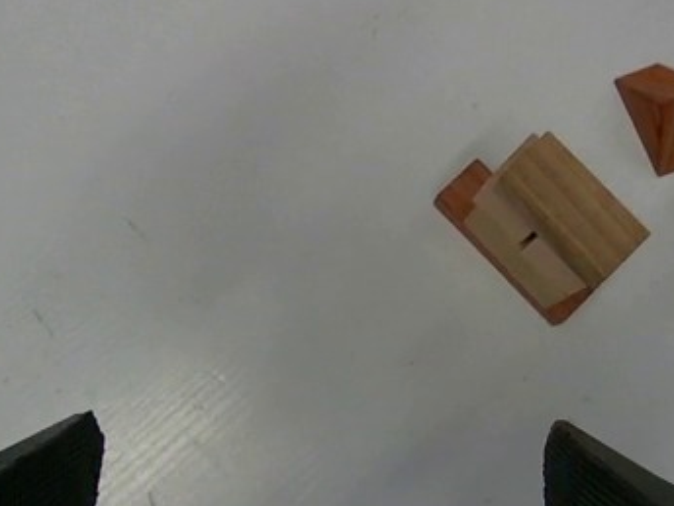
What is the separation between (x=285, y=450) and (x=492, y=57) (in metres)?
0.235

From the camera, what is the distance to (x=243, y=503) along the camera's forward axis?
1.178ft

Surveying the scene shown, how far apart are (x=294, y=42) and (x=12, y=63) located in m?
0.146

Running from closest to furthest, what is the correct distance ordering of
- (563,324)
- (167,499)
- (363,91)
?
(167,499)
(563,324)
(363,91)

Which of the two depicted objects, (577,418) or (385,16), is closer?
(577,418)

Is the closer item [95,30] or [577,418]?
[577,418]

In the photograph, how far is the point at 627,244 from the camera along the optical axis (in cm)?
30.9

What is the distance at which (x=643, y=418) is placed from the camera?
0.381 m

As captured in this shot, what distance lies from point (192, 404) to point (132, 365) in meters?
0.035

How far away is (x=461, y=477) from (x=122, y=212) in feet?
0.704

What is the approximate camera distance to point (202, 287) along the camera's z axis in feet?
1.261

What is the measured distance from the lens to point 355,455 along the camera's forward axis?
1.207ft

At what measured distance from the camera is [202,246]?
390mm

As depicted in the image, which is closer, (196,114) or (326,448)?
(326,448)

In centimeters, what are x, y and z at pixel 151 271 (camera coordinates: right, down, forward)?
(-9.2, 1.0, 38.5)

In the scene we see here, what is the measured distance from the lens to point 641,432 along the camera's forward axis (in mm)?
379

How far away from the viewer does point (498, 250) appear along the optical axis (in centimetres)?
37.4

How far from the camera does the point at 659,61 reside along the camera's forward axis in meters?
0.431

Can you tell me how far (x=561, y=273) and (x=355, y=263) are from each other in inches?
4.15

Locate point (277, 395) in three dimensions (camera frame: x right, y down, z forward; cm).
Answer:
(-2.9, 7.0, 37.3)

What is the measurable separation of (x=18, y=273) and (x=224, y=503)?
152 mm

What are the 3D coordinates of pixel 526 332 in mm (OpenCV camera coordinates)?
(97, 41, 389)

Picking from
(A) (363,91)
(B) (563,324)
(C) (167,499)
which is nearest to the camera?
(C) (167,499)
